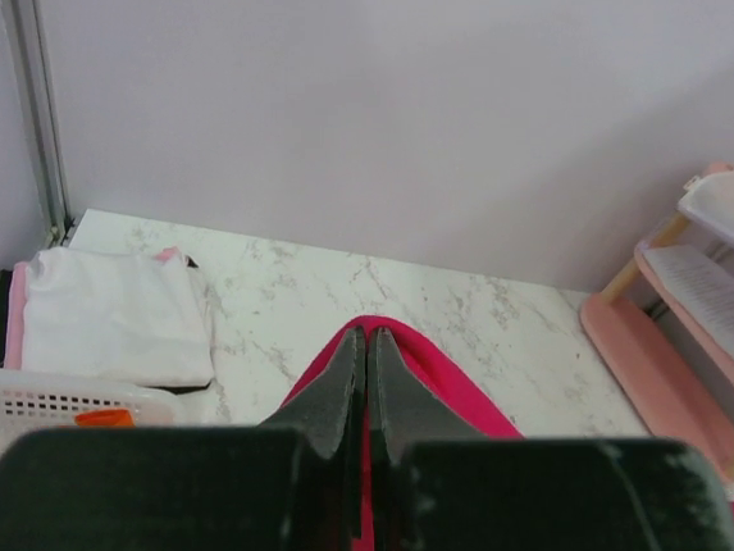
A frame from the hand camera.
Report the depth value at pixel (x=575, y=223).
918 mm
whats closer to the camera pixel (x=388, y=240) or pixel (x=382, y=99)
pixel (x=382, y=99)
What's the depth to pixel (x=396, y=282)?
915 mm
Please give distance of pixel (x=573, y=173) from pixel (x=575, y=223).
120 mm
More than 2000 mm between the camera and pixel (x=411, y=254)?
no
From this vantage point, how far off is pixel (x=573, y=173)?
833 mm
